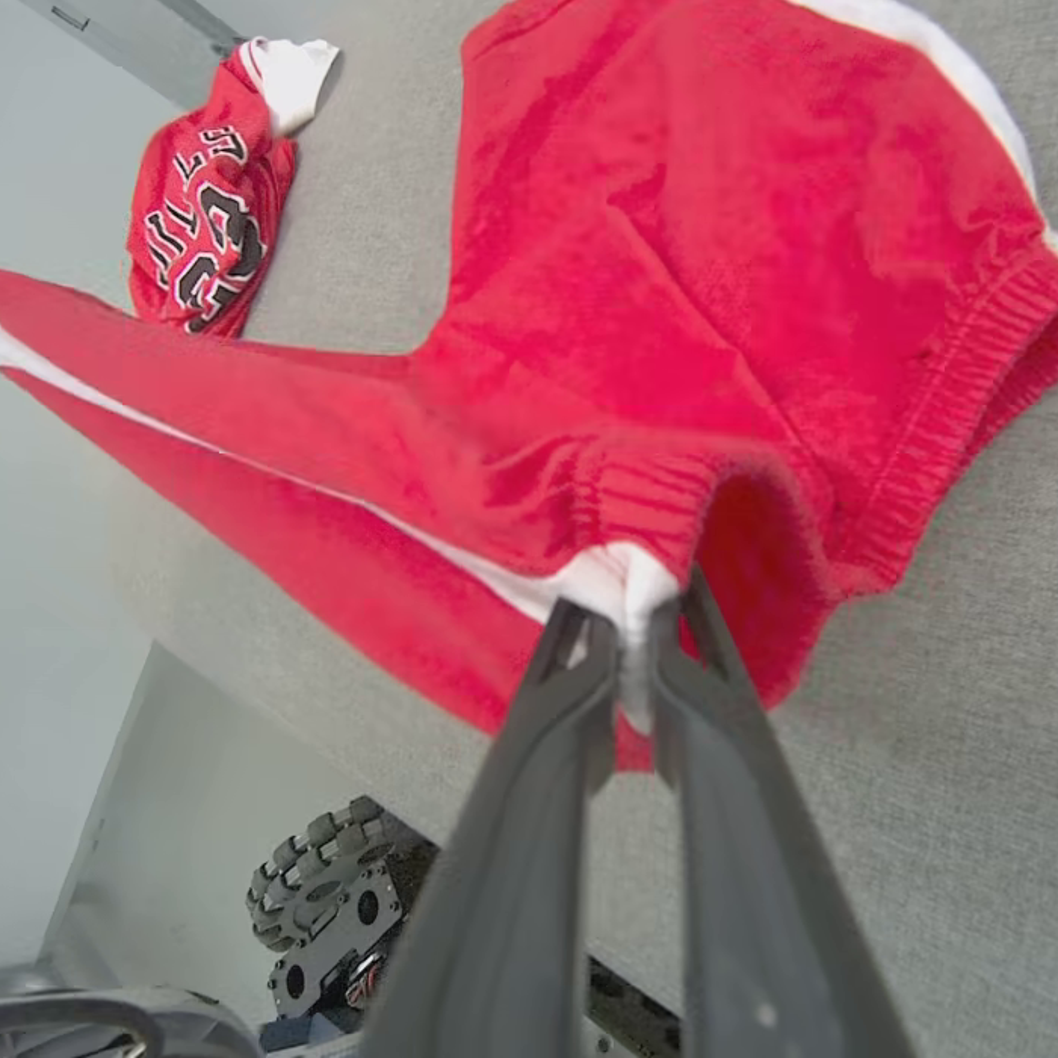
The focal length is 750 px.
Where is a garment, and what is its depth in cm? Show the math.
Position in the image: (219, 156)
Edge pixels: (146, 152), (284, 196)
Span in pixels = sqrt((284 - 146)^2 + (196 - 152)^2) = 145 px
Actual span: about 9.1 cm
Distance = focal length * actual span / span in pixels = 750 * 9.1 / 145 = 47.1 cm
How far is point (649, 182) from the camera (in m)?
0.245
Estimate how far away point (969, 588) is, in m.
0.183
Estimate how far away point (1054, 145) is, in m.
0.199
